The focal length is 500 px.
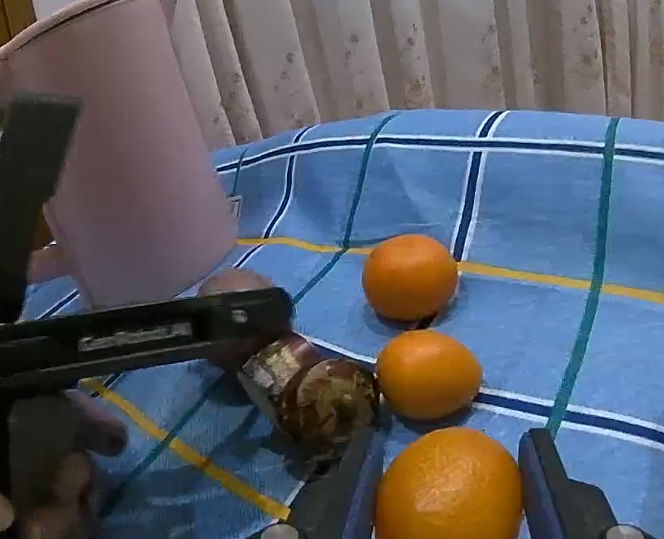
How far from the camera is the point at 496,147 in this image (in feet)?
0.901

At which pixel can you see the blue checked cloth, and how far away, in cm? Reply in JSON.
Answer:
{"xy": [602, 210], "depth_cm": 22.7}

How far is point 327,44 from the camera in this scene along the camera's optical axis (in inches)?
37.22

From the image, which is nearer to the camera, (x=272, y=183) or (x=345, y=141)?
(x=345, y=141)

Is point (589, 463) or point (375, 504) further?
point (589, 463)

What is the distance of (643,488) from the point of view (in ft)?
0.431

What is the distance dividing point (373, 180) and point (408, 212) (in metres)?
0.038

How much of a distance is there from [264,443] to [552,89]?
48.90 inches

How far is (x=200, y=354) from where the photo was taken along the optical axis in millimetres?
161

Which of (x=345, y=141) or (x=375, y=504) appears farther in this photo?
(x=345, y=141)

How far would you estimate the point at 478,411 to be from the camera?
0.185 meters

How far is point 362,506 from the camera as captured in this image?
0.303 feet

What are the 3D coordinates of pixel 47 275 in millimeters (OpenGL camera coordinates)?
(-216, 0, -329)

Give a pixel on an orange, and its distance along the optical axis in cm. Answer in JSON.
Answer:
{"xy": [446, 507], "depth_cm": 9.5}

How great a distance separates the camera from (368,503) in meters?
0.098

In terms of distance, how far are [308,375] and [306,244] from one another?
0.537 ft

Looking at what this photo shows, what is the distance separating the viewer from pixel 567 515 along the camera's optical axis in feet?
0.246

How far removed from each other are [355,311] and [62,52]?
24.5 cm

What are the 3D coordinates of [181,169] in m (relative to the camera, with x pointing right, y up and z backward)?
(-0.107, 0.070, -0.331)
